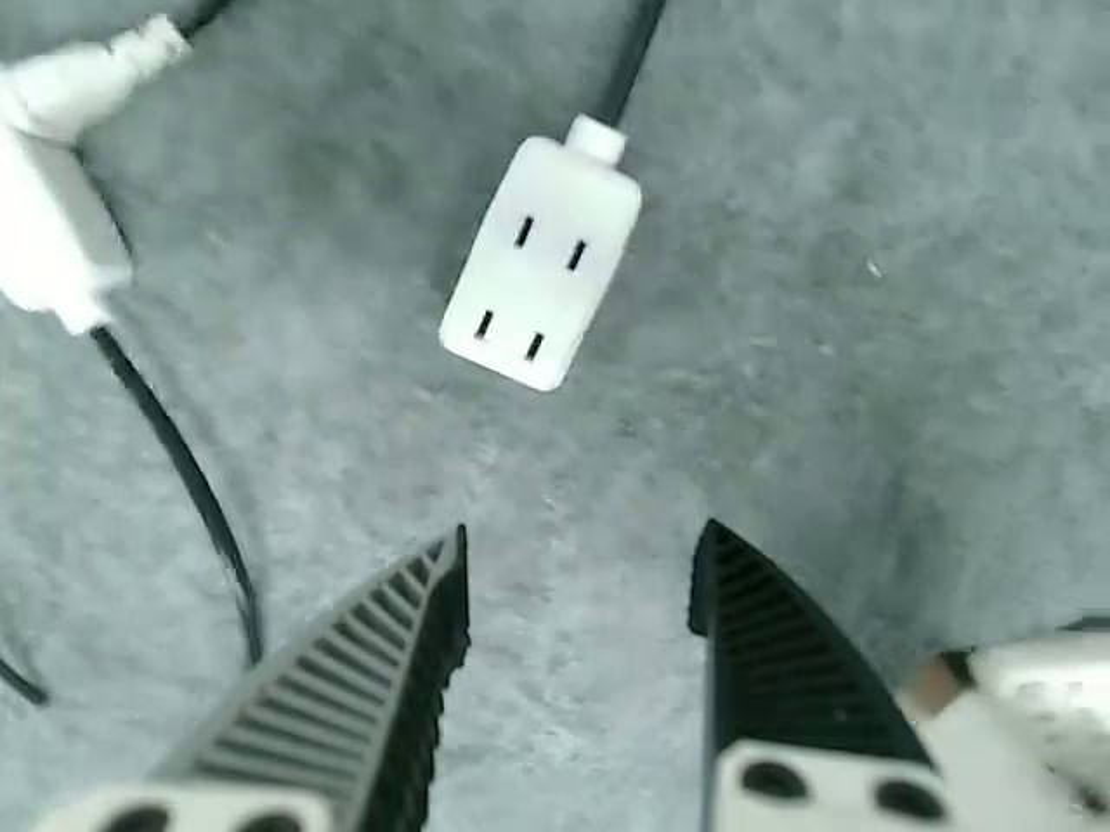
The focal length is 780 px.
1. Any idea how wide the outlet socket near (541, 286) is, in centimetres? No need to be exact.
3
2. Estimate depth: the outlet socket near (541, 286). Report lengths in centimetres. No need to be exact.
17
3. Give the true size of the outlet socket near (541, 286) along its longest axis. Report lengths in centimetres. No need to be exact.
6
